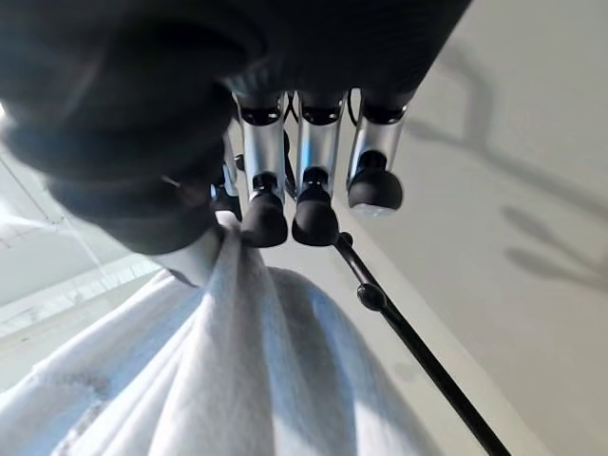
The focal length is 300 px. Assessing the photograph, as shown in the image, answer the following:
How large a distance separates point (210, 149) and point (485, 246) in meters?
0.488

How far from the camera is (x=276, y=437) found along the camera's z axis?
7.8cm

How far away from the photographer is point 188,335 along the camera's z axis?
9.2 centimetres

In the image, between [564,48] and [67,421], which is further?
[564,48]

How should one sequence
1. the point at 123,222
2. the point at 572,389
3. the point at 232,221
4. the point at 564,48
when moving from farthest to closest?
the point at 572,389
the point at 564,48
the point at 232,221
the point at 123,222

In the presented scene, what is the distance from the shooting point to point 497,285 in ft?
1.501

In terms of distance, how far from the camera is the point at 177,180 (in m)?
0.070

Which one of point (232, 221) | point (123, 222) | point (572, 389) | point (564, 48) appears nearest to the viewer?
point (123, 222)

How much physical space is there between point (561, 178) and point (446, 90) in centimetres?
17.2

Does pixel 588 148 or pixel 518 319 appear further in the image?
pixel 518 319

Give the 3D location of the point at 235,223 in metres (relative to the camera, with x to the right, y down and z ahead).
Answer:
(-0.022, -0.008, 0.120)

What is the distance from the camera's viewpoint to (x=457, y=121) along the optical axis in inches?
15.79

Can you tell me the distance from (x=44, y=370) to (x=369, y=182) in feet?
0.408

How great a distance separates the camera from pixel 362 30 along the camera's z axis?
0.061 meters

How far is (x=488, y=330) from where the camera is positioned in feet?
1.668

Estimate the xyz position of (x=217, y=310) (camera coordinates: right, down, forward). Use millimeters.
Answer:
(-22, 21, 92)

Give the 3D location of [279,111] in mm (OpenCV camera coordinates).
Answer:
(-4, -53, 121)

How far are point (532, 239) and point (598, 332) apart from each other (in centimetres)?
13.6

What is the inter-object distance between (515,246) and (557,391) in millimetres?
238

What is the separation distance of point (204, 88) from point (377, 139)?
75 millimetres

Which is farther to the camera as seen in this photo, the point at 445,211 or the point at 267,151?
the point at 445,211

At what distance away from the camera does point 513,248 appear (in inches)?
16.24

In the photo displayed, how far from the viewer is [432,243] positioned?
53.5 cm
